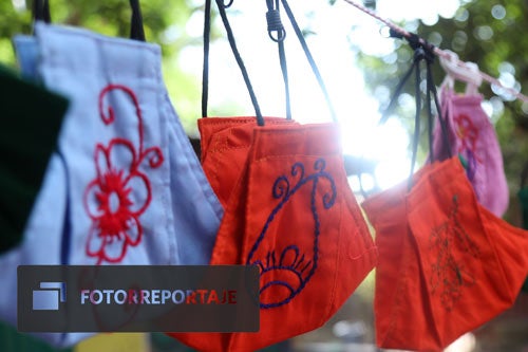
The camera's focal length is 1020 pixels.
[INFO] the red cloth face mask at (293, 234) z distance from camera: 52.0 centimetres
